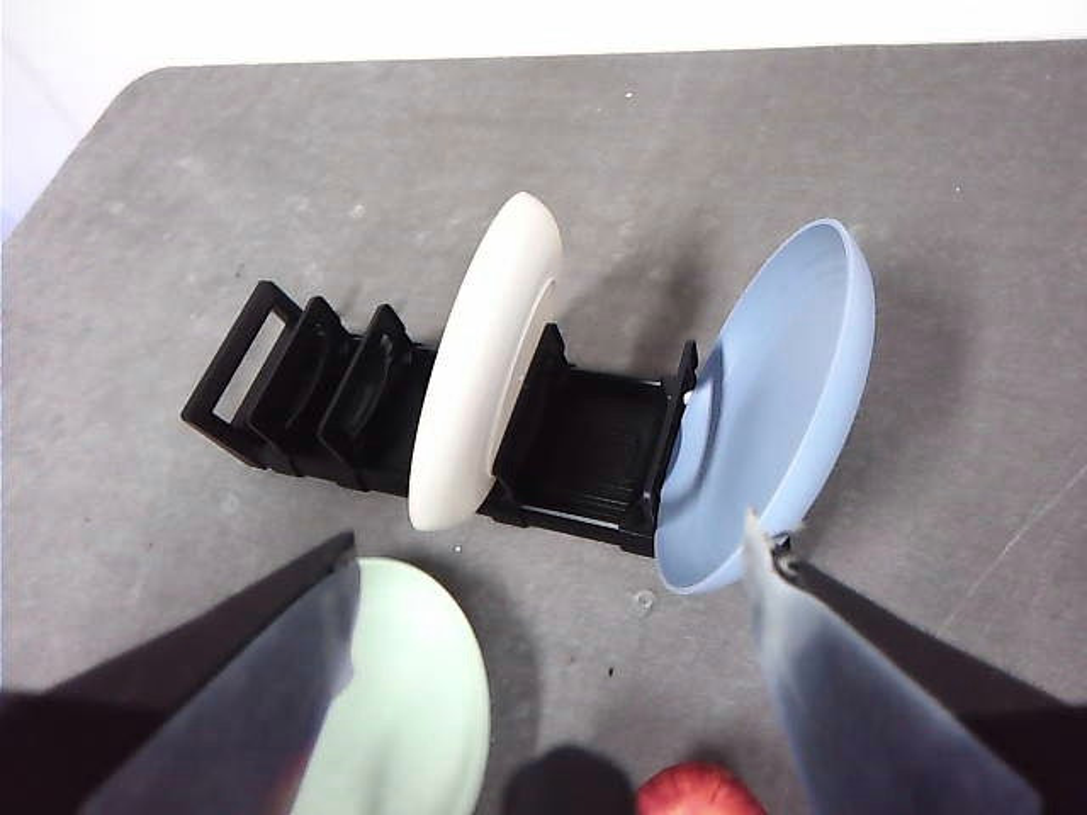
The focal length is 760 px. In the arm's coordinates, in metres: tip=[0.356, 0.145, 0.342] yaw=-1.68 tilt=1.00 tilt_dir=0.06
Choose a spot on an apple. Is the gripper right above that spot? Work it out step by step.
Apple: at (692, 788)
Going straight down, the gripper lands at: (693, 788)
Offset right in the picture ≈ -0.001 m
Offset up in the picture ≈ 0.000 m
Picture right, in the arm's axes = (cos(yaw), sin(yaw)) = (cos(-1.68), sin(-1.68)) = (-0.109, -0.994)
Picture up, in the arm's axes = (-sin(yaw), cos(yaw)) = (0.994, -0.109)
Move = offset right × picture right + offset up × picture up = -0.001 × (-0.109, -0.994) + 0.000 × (0.994, -0.109) = (0.000, 0.001) m
New position = tip + move = (0.356, 0.145) + (0.000, 0.001) = (0.356, 0.146) m
Length of the move = √(0.000² + 0.001²) = 0.001 m
Lined up (within 0.02 m)? 0.001 < 0.02, so yes
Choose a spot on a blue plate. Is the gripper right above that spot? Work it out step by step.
Blue plate: at (771, 408)
Going straight down, the gripper lands at: (693, 788)
Offset right in the picture ≈ 0.059 m
Offset up in the picture ≈ 0.169 m
Picture right, in the arm's axes = (cos(yaw), sin(yaw)) = (cos(-1.68), sin(-1.68)) = (-0.109, -0.994)
Picture up, in the arm's axes = (-sin(yaw), cos(yaw)) = (0.994, -0.109)
Move = offset right × picture right + offset up × picture up = 0.059 × (-0.109, -0.994) + 0.169 × (0.994, -0.109) = (0.162, -0.077) m
New position = tip + move = (0.356, 0.145) + (0.162, -0.077) = (0.518, 0.068) m
Length of the move = √(0.162² + (-0.077)²) = 0.179 m
Lined up (within 0.02 m)? 0.179 ≥ 0.02, so no
